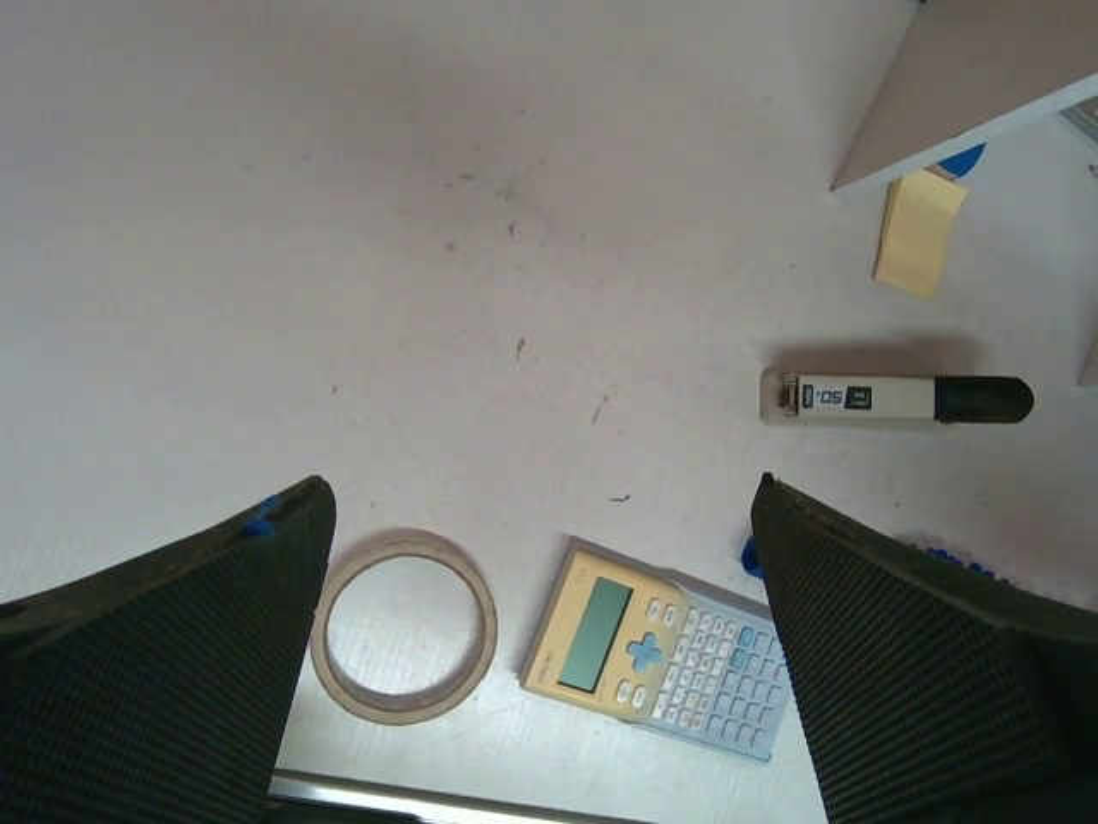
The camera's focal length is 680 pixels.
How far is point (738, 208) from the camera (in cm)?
39.8
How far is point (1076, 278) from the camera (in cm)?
48.0
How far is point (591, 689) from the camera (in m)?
0.357
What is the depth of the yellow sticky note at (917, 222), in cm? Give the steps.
Actual size ~ 7.4 cm
Edges: (897, 287), (933, 174)
Size in the image = sqrt((933 - 897)**2 + (287 - 174)**2) = 119 px
Depth = focal length * actual size / size in the image = 680 * 7.4 / 119 = 42.3 cm
